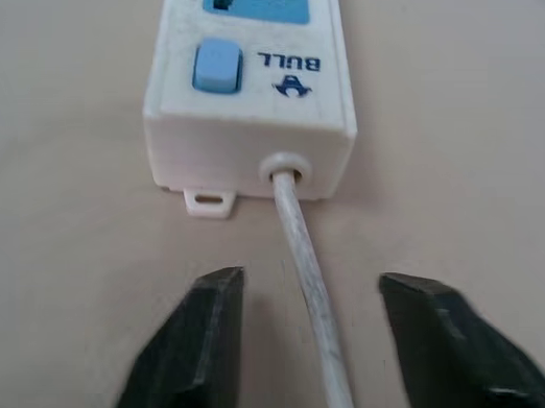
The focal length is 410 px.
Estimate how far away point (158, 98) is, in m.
0.116
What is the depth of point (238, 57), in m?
0.125
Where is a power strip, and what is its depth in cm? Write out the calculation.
Position in the image: (249, 94)
Opposite edges: (144, 105), (353, 105)
Size in pixels = 353 - 144 = 209 px
Real size ≈ 6.4 cm
Distance from the camera = focal length · real size / size in pixels = 410 · 6.4 / 209 = 12.6 cm
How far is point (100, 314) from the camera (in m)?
0.124
